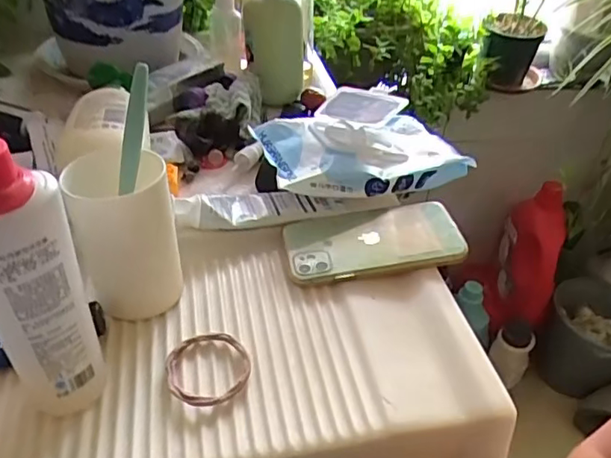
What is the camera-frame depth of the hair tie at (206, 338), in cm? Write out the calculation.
Edge pixels: (165, 370), (251, 370)
Actual span parallel to the image plane ~ 5.9 cm
Span in pixels = 251 - 165 = 86 px
Focal length ~ 560 px
Depth = focal length * actual span / span in pixels = 560 * 5.9 / 86 = 38.4 cm
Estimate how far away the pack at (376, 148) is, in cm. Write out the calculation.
Edge pixels: (275, 186), (476, 163)
Actual span parallel to the image plane ~ 19.9 cm
Span in pixels = sqrt((476 - 275)**2 + (186 - 163)**2) = 202 px
Depth = focal length * actual span / span in pixels = 560 * 19.9 / 202 = 55.2 cm
